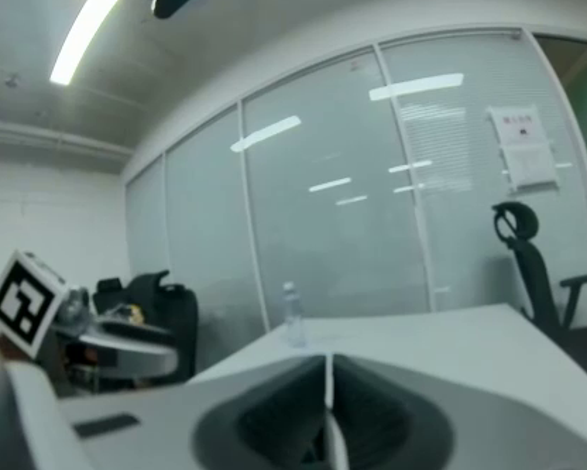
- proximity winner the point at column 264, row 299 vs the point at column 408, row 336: point at column 408, row 336
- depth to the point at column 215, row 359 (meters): 1.75
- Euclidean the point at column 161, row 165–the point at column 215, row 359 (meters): 2.04
